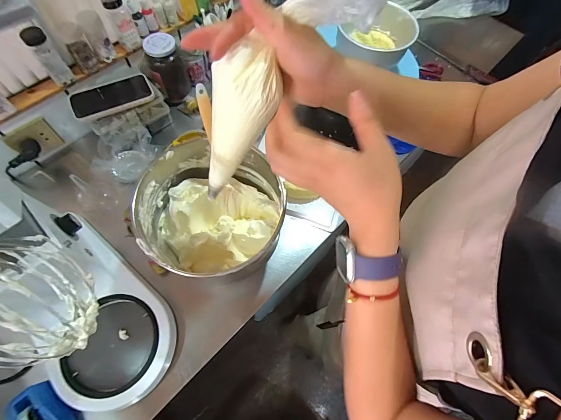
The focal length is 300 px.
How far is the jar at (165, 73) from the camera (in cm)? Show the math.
Endpoints: (149, 34), (179, 104)
True size ≈ 18.9 cm
Apparent size = √((179 − 149)² + (104 − 34)²) = 76 px
Distance from the camera = focal length × true size / apparent size = 300 × 18.9 / 76 = 74.6 cm
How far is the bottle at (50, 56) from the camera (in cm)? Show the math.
Endpoints: (26, 27), (70, 84)
True size ≈ 14.3 cm
Apparent size = √((70 − 26)² + (84 − 27)²) = 72 px
Distance from the camera = focal length × true size / apparent size = 300 × 14.3 / 72 = 59.6 cm
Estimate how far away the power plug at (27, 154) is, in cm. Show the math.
Endpoints: (31, 138), (13, 168)
True size ≈ 7.7 cm
Apparent size = √((31 − 13)² + (168 − 138)²) = 35 px
Distance from the camera = focal length × true size / apparent size = 300 × 7.7 / 35 = 66.0 cm
